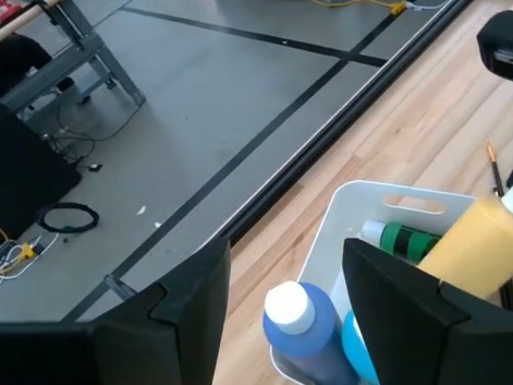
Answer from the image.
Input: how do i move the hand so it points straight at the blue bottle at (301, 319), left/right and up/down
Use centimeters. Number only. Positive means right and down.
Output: [1.6, 8.3]
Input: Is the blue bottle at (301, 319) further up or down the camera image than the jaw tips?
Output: down
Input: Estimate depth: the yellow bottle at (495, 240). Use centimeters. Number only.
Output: 23.1
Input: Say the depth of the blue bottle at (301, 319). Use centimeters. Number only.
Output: 20.6
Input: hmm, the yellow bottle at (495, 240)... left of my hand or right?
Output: right
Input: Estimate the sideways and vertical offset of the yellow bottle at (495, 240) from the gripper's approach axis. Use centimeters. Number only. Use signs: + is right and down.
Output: [14.7, 5.1]
